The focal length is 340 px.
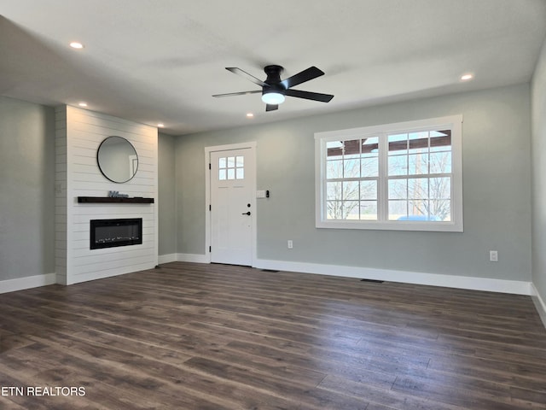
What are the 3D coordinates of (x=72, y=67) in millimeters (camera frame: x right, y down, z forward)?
(-2110, -1447, 3621)

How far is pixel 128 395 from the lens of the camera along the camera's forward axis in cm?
195

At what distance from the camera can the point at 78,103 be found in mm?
4875

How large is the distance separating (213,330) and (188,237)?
415 cm

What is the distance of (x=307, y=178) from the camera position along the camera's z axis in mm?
5652

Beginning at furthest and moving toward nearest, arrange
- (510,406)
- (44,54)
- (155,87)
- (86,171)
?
(86,171), (155,87), (44,54), (510,406)

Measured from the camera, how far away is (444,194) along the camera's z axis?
185 inches

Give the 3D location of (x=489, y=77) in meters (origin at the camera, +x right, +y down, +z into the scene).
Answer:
(2.48, -1.46, 3.96)

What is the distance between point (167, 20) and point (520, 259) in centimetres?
463

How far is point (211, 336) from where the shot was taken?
113 inches

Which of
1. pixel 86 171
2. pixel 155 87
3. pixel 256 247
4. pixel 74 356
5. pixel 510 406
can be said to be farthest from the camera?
pixel 256 247

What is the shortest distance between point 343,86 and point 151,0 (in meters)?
2.50

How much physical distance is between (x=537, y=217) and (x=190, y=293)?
3.99m

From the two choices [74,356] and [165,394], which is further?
[74,356]

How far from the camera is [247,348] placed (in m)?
2.59

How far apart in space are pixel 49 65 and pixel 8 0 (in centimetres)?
121

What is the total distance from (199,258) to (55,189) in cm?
276

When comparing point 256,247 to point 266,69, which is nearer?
point 266,69

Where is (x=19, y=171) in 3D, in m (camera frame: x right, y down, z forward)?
(-3.45, -0.46, 4.69)

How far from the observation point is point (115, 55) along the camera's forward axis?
336 cm

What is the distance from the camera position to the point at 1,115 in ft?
14.9

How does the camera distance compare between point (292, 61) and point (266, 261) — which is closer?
point (292, 61)

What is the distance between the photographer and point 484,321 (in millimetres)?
3180
